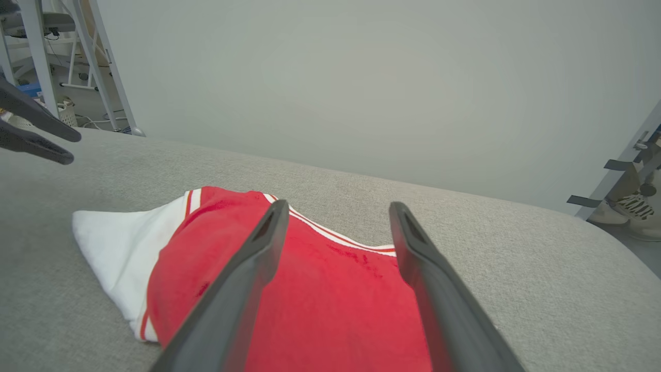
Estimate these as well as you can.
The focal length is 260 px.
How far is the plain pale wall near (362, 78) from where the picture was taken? It's 20.1 inches away.
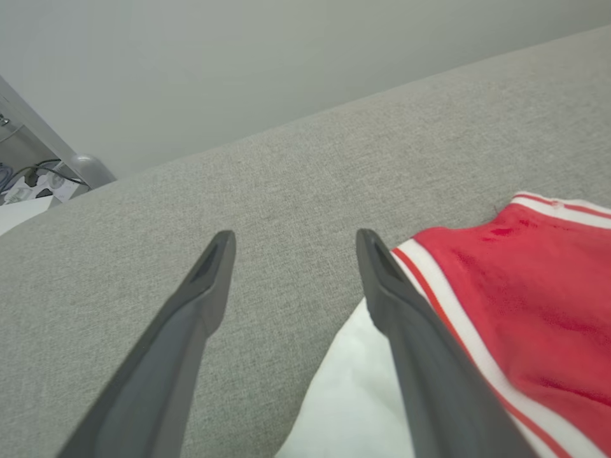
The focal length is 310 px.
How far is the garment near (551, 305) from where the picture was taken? It's 5.5 inches away.
